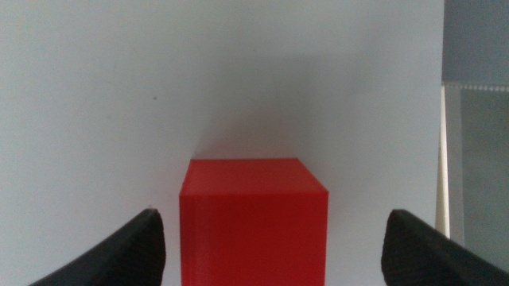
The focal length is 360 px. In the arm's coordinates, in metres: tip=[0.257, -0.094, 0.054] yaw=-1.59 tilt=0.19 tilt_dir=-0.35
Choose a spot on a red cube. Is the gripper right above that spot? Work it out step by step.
Red cube: pixel (253, 218)
Where the gripper would land: (273, 233)
Error right in the image: about -0.006 m
Error up in the image: about 0.006 m
Image right, in the arm's axes = (cos(yaw), sin(yaw)) = (cos(-1.59), sin(-1.59)) = (-0.019, -1.000)
Image up, in the arm's axes = (-sin(yaw), cos(yaw)) = (1.000, -0.019)
Move = error right * image right + error up * image up = -0.006 * (-0.019, -1.000) + 0.006 * (1.000, -0.019) = (0.006, 0.006) m
Goal = tip + move = (0.257, -0.094) + (0.006, 0.006) = (0.263, -0.088) m
Length of the move = sqrt(0.006^2 + 0.006^2) = 0.008 m
Lined up (within 0.02 m)? 0.008 < 0.02, so yes
